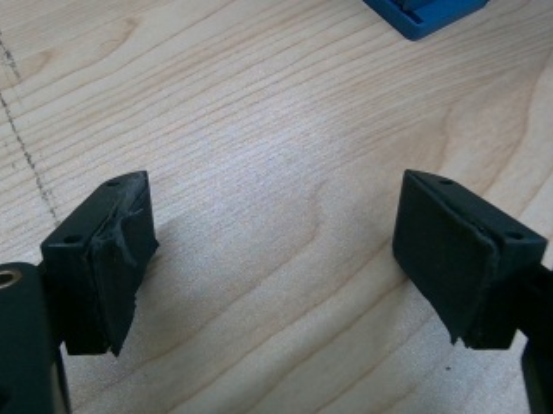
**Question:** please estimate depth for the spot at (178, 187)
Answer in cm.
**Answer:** 11.3 centimeters

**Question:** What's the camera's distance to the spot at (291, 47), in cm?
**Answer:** 14.2 centimeters

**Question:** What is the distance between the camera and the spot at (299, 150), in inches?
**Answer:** 4.8 inches

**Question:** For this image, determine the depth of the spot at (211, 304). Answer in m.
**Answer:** 0.099 meters

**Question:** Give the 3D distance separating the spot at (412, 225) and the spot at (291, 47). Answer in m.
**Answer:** 0.088 meters

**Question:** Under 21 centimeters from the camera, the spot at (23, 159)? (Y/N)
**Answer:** Y

